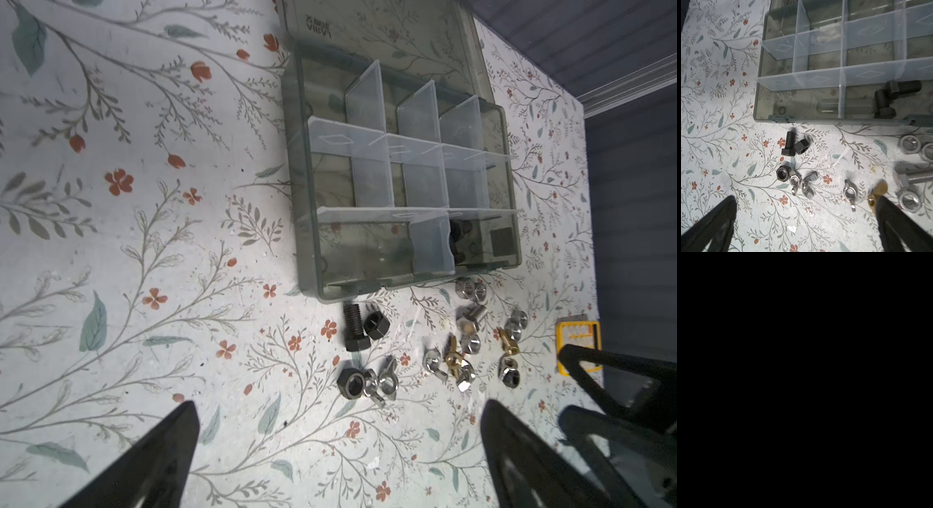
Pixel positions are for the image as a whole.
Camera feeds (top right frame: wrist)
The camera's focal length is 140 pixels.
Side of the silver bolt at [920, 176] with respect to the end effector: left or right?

Right.

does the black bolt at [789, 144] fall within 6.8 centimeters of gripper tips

No.

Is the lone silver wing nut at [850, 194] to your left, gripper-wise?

No.

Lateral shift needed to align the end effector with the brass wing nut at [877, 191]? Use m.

Roughly 0.100 meters to the right for the brass wing nut at [877, 191].

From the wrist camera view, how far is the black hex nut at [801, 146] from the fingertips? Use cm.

About 13.8 centimeters straight-line.

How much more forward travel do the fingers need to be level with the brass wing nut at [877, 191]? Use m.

The brass wing nut at [877, 191] is 0.072 meters ahead.

